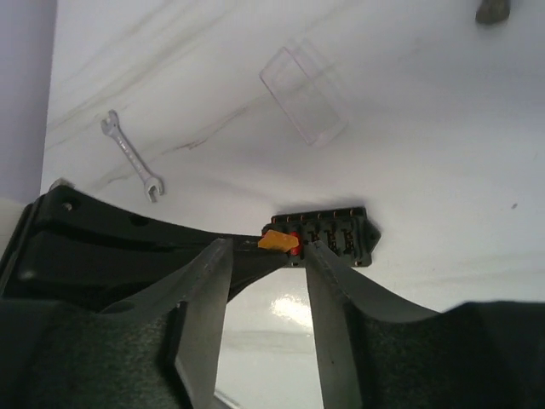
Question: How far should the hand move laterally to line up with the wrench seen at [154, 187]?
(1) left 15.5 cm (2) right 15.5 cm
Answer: 1

